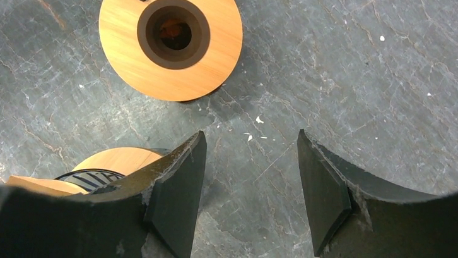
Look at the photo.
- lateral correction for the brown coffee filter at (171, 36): Left
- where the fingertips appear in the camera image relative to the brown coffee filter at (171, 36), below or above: Below
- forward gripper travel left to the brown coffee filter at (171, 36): 5.3 inches
